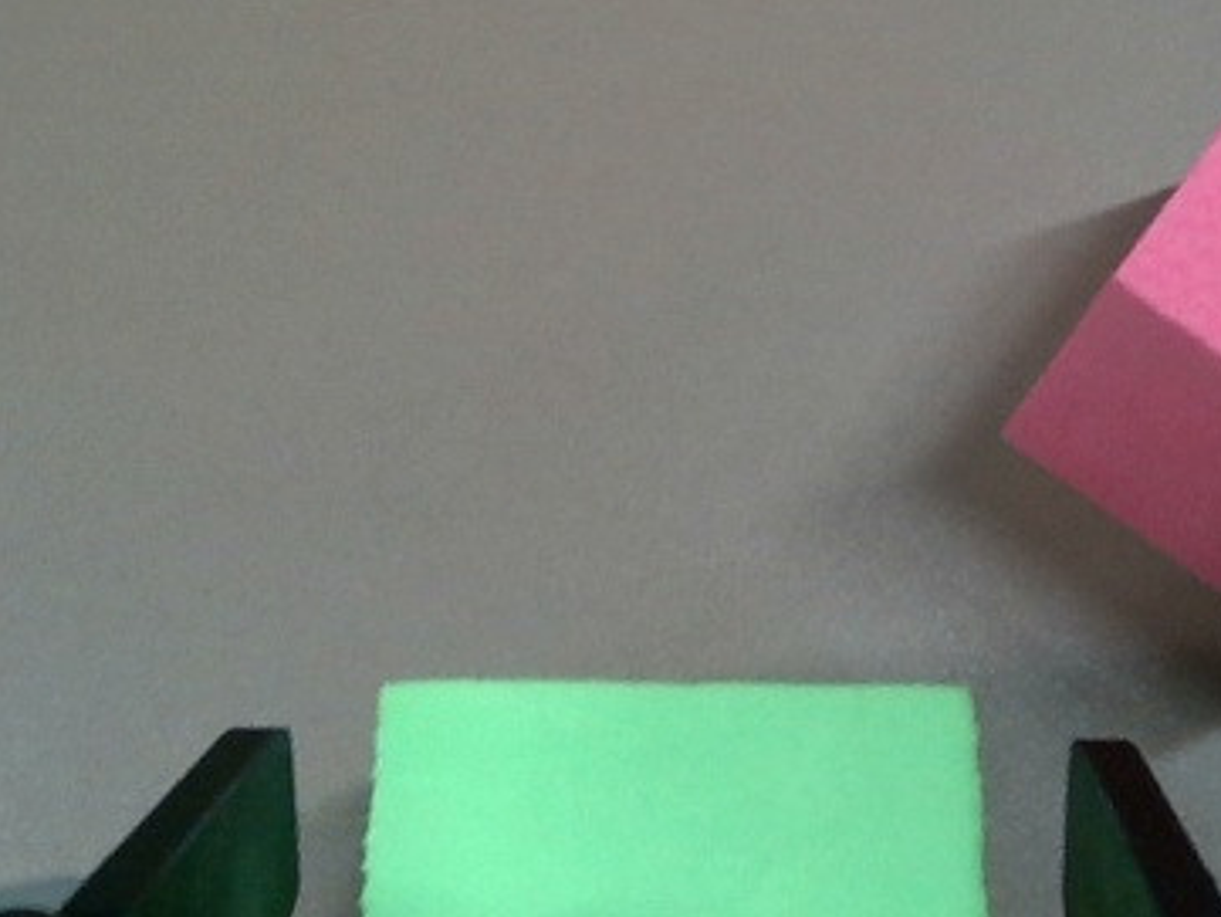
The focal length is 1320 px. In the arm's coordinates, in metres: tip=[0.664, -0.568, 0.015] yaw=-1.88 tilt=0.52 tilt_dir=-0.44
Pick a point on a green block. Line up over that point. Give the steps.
Green block: pixel (654, 895)
Spot straight below the gripper: (682, 804)
Offset right in the image ≈ -0.003 m
Offset up in the image ≈ -0.010 m
Image right, in the arm's axes = (cos(yaw), sin(yaw)) = (cos(-1.88), sin(-1.88)) = (-0.304, -0.953)
Image up, in the arm's axes = (-sin(yaw), cos(yaw)) = (0.953, -0.304)
Move = offset right × image right + offset up × image up = -0.003 × (-0.304, -0.953) + (-0.010) × (0.953, -0.304) = (-0.009, 0.006) m
Goal = tip + move = (0.664, -0.568) + (-0.009, 0.006) = (0.655, -0.562) m
Distance to move = √((-0.009)² + 0.006²) = 0.011 m
Lined up before the move (within 0.02 m)? 0.011 < 0.02, so yes
